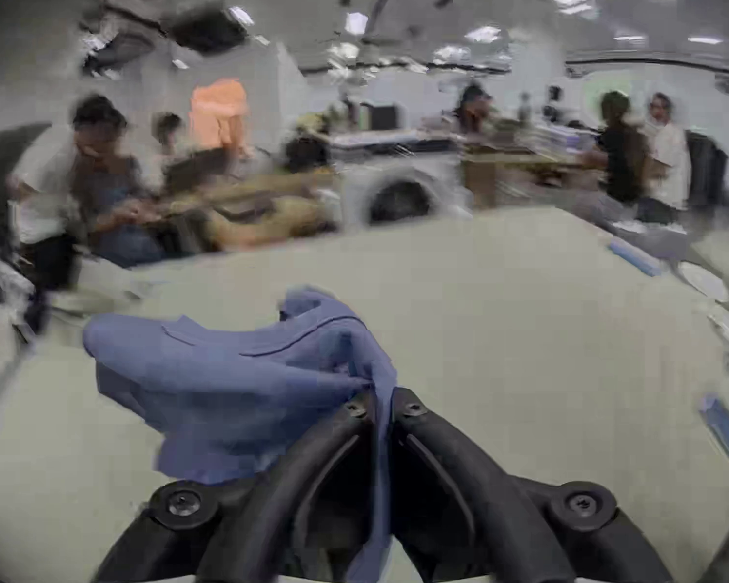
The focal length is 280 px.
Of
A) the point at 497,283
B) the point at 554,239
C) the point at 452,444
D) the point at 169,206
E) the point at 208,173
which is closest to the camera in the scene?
the point at 452,444

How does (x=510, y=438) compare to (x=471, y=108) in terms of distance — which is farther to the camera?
(x=471, y=108)

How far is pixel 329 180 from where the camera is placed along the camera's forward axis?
1147mm

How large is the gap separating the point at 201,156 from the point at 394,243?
113.1 centimetres

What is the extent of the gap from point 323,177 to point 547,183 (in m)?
3.781

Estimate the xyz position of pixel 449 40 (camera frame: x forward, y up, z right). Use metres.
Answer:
(5.264, 6.887, 2.274)

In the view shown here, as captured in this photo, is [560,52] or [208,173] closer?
[208,173]

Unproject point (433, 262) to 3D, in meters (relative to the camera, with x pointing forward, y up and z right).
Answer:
(0.671, 0.070, 0.171)

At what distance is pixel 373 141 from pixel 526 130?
1194 mm

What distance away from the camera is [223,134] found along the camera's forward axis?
15.487ft

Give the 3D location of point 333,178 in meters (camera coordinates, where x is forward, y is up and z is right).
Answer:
(1.134, 0.487, -0.137)

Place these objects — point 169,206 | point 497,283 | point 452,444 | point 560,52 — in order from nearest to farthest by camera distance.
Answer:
point 452,444
point 497,283
point 169,206
point 560,52

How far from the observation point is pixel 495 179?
175.2 cm

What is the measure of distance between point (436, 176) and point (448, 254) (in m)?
0.659

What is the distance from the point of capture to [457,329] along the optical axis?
18.28 inches

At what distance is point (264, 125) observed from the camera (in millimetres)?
4825

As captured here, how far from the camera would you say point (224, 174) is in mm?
1269

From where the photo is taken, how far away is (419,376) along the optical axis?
1.280 ft

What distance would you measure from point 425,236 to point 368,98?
7280 mm

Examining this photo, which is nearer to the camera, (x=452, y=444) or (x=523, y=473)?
(x=452, y=444)

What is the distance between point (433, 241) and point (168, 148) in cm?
184.7

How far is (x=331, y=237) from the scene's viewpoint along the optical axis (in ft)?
2.949

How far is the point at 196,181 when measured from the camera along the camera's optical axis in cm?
117.0
